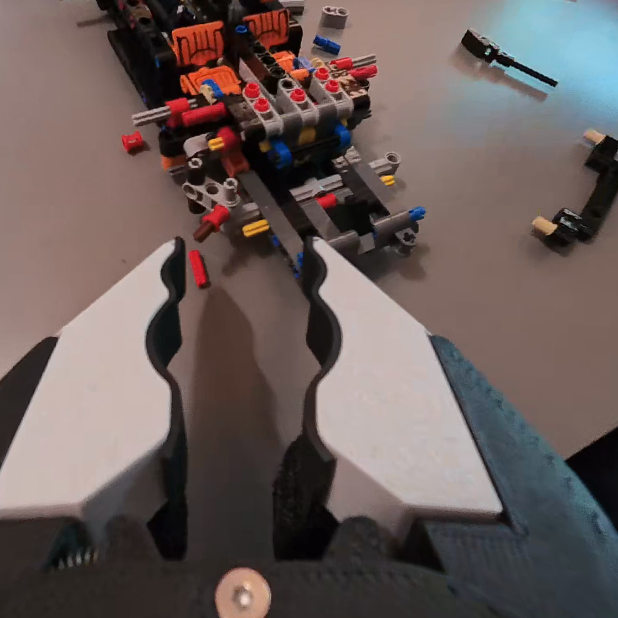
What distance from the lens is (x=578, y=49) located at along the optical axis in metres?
0.294

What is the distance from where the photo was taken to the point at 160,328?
9.6 cm

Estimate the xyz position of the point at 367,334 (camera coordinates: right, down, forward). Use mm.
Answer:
(11, 5, 96)

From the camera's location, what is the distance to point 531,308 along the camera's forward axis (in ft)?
0.656

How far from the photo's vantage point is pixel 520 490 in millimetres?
70

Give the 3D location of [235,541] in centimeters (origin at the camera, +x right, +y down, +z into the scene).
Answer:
(-2.4, 7.1, 13.7)

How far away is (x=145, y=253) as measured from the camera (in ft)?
0.560

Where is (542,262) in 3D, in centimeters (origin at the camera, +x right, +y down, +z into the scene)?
(9.9, -2.1, 21.3)

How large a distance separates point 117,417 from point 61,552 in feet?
0.068

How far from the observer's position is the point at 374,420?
0.255ft

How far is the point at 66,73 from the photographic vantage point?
0.202 m

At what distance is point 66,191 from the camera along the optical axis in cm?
17.4

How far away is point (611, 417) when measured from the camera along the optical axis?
18.6cm
